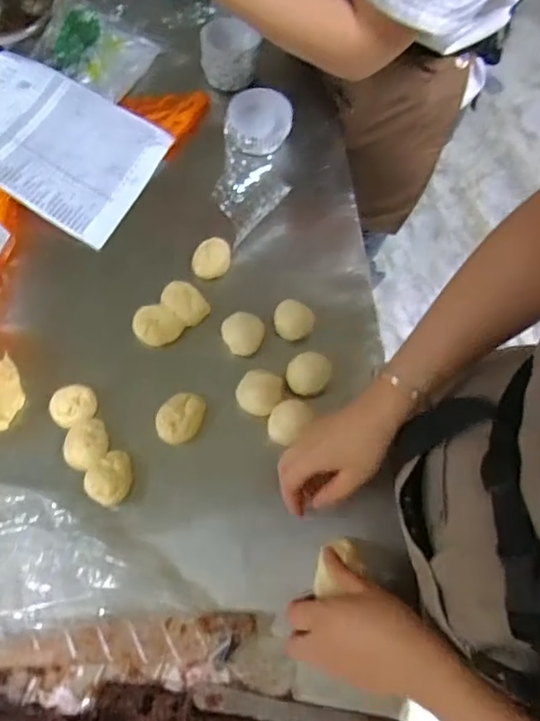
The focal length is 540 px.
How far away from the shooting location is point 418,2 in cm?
49.4

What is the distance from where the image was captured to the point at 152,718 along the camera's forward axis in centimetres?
54.2

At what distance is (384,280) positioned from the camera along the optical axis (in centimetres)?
167.3

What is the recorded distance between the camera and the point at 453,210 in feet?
5.884

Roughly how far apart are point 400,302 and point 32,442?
4.122ft

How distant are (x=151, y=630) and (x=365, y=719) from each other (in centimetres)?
21.9

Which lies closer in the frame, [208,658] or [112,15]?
[208,658]

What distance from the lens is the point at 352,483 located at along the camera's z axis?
1.736ft

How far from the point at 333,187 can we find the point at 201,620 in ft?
1.865

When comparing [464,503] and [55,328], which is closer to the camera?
[464,503]

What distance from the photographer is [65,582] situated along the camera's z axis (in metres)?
0.560

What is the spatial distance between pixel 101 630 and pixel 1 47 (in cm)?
77.9

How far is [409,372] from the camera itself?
495 millimetres

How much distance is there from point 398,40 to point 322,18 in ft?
0.296

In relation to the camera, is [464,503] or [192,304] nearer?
[464,503]

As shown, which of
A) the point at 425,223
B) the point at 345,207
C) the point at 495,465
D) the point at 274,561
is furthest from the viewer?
the point at 425,223

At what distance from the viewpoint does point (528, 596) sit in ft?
1.263

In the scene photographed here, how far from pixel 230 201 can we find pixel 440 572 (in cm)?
44.1

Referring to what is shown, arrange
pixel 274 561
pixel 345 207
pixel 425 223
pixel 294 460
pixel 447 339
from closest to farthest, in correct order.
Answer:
pixel 447 339 < pixel 294 460 < pixel 274 561 < pixel 345 207 < pixel 425 223

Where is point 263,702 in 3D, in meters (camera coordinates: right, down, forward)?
(-0.009, 0.322, 0.566)

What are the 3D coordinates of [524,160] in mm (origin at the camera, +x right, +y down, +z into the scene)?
(893, -711, 1907)

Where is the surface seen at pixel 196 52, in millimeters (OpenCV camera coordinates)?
(-124, -523, 849)

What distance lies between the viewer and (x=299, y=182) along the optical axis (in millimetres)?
767
